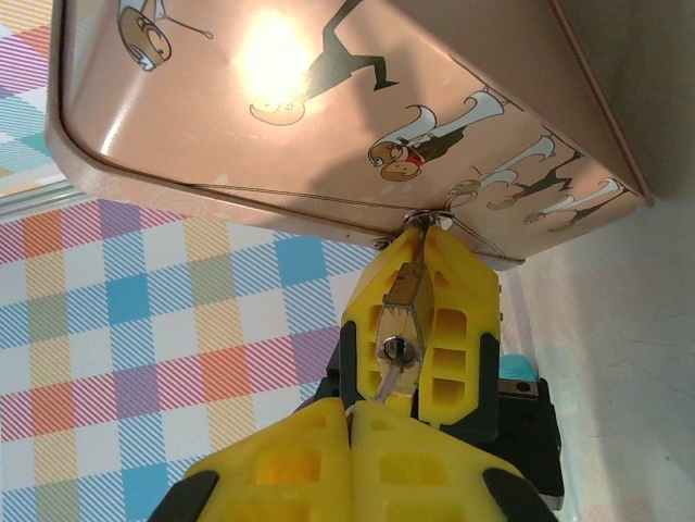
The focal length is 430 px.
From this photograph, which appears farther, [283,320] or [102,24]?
[283,320]

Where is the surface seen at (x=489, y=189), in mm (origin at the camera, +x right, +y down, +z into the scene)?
(54, -27, 155)

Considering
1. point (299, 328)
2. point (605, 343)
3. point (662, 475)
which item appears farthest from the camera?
point (299, 328)

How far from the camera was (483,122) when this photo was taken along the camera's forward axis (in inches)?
4.79

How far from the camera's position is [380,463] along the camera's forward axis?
69 mm

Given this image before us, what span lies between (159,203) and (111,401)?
814 mm

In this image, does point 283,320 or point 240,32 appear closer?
point 240,32

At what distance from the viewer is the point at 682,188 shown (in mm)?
192

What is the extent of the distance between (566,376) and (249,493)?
1.332 ft

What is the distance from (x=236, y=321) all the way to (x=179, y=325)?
11.2 cm

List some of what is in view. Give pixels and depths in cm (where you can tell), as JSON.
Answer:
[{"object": "padlock", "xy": [408, 288], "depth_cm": 12.1}, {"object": "key", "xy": [382, 384]}]

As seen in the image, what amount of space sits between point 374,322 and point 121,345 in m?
0.80

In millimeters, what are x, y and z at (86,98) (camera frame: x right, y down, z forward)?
(-57, -37, 94)

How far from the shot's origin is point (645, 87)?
0.656 ft

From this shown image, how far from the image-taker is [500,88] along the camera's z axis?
11.1cm

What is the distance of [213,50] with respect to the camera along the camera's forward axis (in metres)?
0.09

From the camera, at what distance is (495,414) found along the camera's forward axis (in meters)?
0.14

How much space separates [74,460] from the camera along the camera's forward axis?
0.78m
